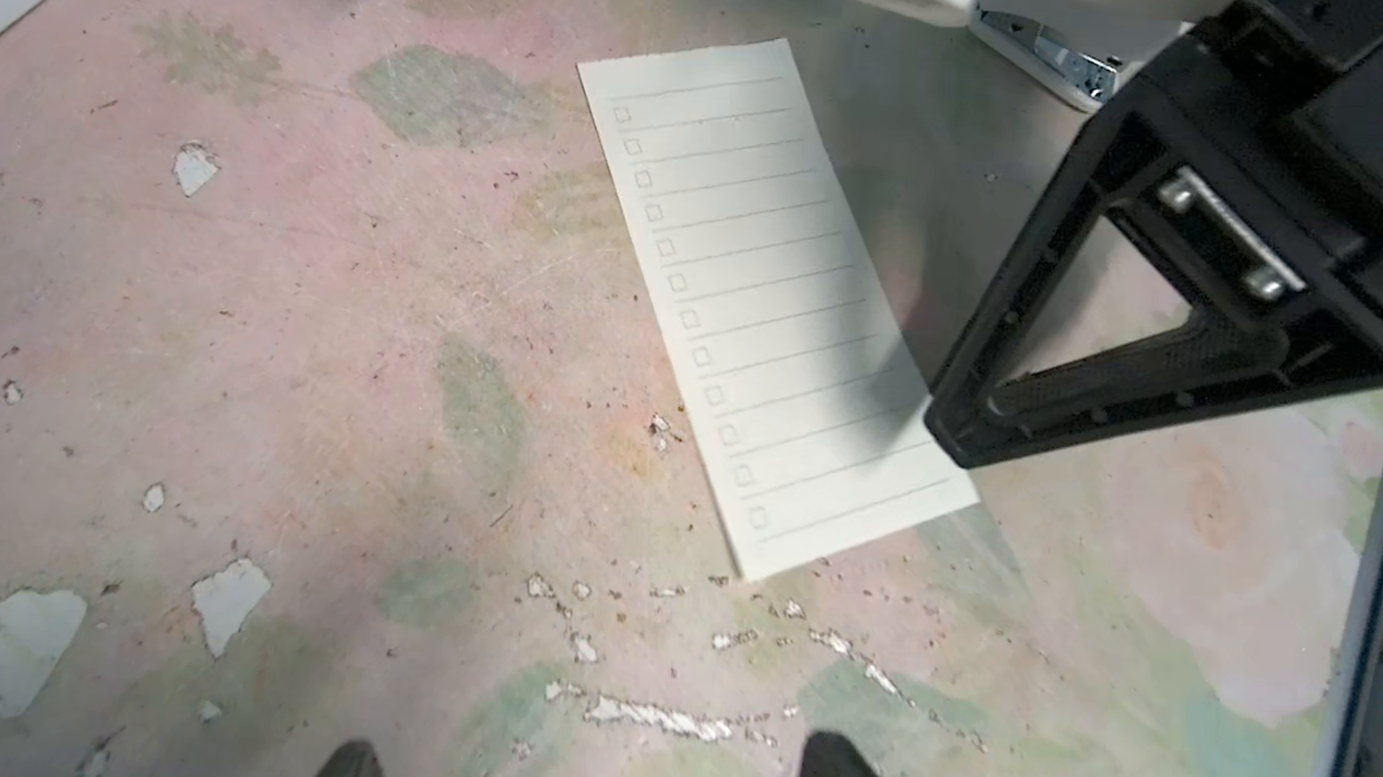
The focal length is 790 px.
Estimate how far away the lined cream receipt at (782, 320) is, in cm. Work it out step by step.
True span ≈ 13.8 cm
Edge pixels: (688, 52), (861, 542)
Span in the image = √((861 - 688)² + (542 - 52)²) = 520 px
Distance from the camera = focal length · true span / span in the image = 790 · 13.8 / 520 = 21.0 cm
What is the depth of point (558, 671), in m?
0.168
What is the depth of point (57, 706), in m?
0.145
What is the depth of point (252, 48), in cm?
20.2
